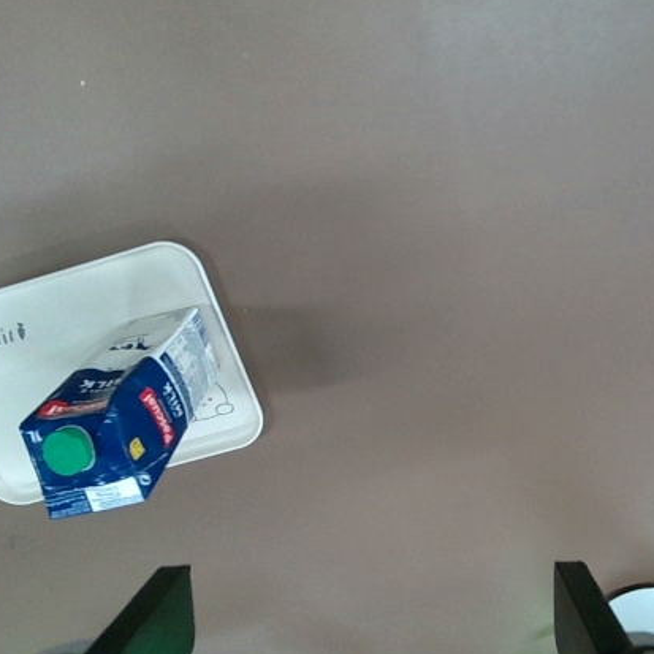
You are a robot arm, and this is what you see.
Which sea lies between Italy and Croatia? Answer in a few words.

The Adriatic Sea

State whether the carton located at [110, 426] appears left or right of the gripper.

That's left.

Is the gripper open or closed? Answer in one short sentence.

The gripper is open.

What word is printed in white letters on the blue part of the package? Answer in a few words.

The word "milk"

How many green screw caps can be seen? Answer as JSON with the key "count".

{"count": 1}

